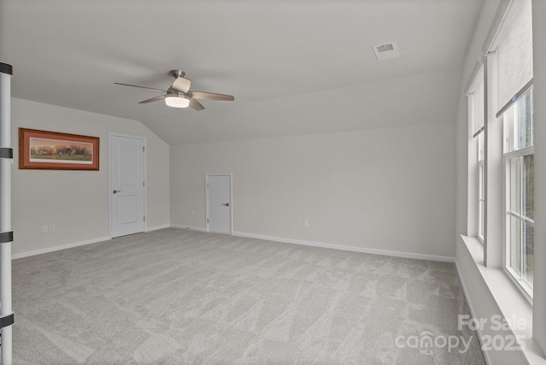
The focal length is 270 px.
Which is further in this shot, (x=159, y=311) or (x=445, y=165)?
(x=445, y=165)

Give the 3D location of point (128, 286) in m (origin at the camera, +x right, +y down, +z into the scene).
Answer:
(-1.74, 1.25, 3.22)

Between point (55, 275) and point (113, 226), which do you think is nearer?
point (55, 275)

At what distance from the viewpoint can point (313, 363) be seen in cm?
187

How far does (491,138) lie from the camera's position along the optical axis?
2062 millimetres

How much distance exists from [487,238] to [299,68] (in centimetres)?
254

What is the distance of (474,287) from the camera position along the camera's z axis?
236cm

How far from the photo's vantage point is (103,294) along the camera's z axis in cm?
301

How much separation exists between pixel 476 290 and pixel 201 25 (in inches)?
129

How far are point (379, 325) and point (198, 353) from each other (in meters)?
1.54

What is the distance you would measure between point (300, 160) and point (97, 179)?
4.17 metres

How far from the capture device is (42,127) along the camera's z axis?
4727mm

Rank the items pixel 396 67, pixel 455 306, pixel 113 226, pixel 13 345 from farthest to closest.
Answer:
pixel 113 226, pixel 396 67, pixel 455 306, pixel 13 345

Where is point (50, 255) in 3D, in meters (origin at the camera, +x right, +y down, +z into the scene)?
(-3.81, 1.24, 4.58)

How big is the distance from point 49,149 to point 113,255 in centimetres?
226

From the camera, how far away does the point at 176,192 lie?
7.00 meters

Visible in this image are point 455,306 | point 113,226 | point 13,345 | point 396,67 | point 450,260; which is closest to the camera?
point 13,345

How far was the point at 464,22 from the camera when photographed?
229 cm

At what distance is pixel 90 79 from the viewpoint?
3.64 metres

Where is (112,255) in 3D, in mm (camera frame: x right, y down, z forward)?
(-2740, 1236, 4555)

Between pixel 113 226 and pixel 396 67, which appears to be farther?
pixel 113 226

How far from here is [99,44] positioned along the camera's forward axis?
2.68m

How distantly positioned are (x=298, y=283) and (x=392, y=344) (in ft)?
4.47
